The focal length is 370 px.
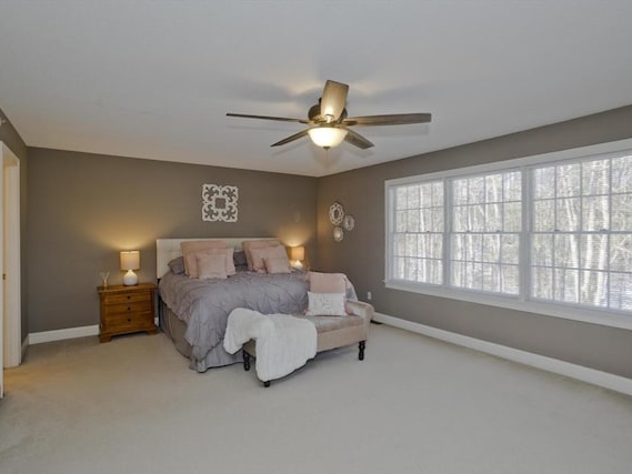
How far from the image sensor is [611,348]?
3.37 metres

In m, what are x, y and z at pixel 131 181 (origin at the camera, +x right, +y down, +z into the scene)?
(-2.70, -0.81, 5.37)

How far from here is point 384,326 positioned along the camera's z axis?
5.49 meters

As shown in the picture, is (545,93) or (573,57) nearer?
(573,57)

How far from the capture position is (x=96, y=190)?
5.11m

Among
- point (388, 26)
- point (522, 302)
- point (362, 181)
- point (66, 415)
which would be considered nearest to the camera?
point (388, 26)

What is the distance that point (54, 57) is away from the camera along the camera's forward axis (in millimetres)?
2346

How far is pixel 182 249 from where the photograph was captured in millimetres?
5448

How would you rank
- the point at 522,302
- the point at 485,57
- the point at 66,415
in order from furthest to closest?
the point at 522,302 > the point at 66,415 > the point at 485,57

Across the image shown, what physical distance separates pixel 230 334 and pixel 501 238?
10.7 ft

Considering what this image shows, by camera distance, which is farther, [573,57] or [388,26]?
[573,57]

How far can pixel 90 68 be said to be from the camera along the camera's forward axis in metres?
2.50

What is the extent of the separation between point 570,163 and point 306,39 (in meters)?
3.07

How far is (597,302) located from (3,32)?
5.01 metres

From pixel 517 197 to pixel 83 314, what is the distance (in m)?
5.73

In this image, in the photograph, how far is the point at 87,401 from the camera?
3.07 m

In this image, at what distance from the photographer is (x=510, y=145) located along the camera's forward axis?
415 centimetres

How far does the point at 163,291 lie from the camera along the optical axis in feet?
16.7

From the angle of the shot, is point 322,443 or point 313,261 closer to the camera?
point 322,443

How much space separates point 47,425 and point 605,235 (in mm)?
4960

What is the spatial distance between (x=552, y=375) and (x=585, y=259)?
1196 millimetres

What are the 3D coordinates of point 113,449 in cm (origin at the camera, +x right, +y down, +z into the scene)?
(-133, 140, 242)

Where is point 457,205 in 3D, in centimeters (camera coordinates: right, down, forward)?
(185, -41, 483)
